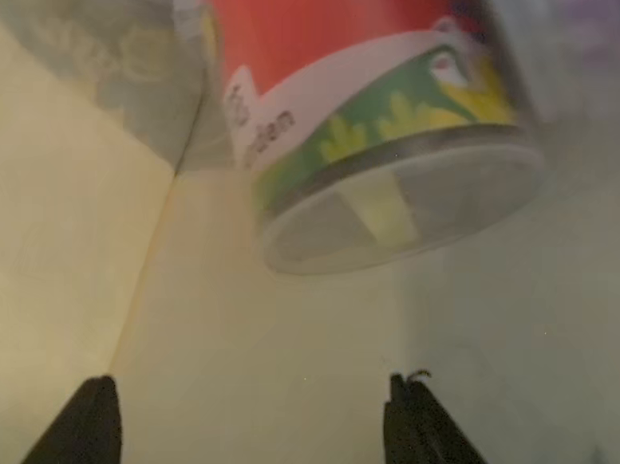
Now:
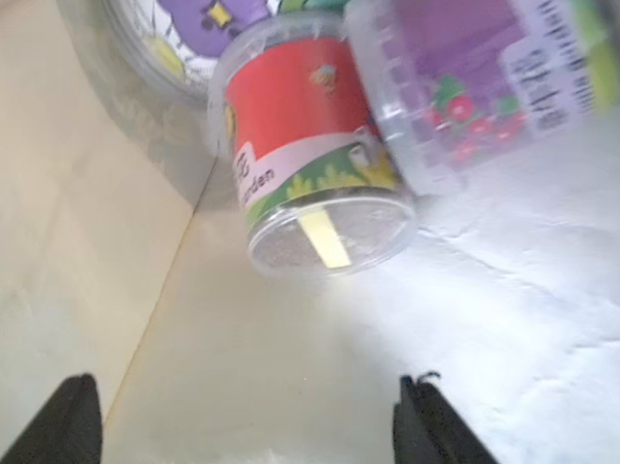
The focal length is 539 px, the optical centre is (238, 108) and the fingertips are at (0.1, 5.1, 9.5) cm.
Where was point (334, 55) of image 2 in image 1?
out of view
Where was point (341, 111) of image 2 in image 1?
out of view
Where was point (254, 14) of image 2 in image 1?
out of view
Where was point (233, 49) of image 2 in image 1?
out of view
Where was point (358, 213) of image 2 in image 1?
[450, 174]
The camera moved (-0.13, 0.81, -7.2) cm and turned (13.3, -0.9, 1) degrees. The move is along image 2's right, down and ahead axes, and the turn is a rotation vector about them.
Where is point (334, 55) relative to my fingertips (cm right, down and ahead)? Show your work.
In image 1: out of view, so can't triangulate
Depth by eye ≈ 17.3 cm
Right of the camera = (x − centre x) × depth ÷ focal length = (334 − 238) × 17.3 ÷ 539 = 3.1 cm
Down from the camera = (y − centre y) × depth ÷ focal length = (55 − 108) × 17.3 ÷ 539 = -1.7 cm
Offset = (right, down, depth) − fingertips = (3.1, -1.7, 17.3) − (0.1, 5.1, 9.5) = (3.0, -6.8, 7.8) cm
Would the fingertips close on that exact spot? no
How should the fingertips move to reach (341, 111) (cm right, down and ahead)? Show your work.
In image 1: out of view, so can't triangulate
Depth by eye ≈ 16.4 cm
Right of the camera = (x − centre x) × depth ÷ focal length = (341 − 238) × 16.4 ÷ 539 = 3.1 cm
Down from the camera = (y − centre y) × depth ÷ focal length = (111 − 108) × 16.4 ÷ 539 = 0.1 cm
Offset = (right, down, depth) − fingertips = (3.1, 0.1, 16.4) − (0.1, 5.1, 9.5) = (3.0, -5.0, 6.9) cm
Would the fingertips close on that exact spot? no
